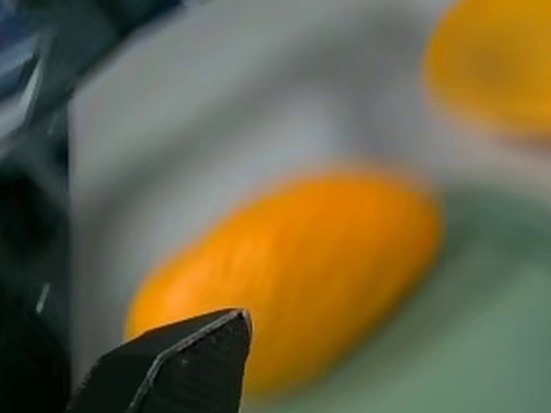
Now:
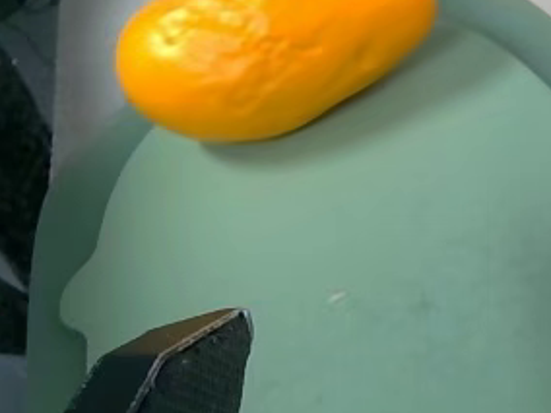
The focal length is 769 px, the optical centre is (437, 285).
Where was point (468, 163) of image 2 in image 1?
[505, 383]
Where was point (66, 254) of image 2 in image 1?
out of view
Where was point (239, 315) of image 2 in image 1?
on the gripper
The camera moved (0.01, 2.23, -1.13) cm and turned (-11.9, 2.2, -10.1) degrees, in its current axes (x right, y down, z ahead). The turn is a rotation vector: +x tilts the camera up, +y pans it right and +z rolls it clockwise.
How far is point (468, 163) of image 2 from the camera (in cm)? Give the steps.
Match in image 1: (505, 383)
Lens distortion: small
With the camera's turn undone = (505, 383) rotated by (11.9, -2.2, 10.1) degrees = (471, 231)
Disparity in y = 231 - 163 = 68 px
Pixels from centre = 231 - 285 = -54 px
Depth = (focal length * move down - pixels from centre * move ahead) / disparity = (769 * 2.23 - (-54) * (-1.13)) / 68 = (1714.87 - 61.02) / 68 = 1653.85 / 68 = 24.3 cm
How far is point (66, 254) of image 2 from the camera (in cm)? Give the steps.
Match in image 1: out of view, so can't triangulate
Estimated depth: about 26.8 cm
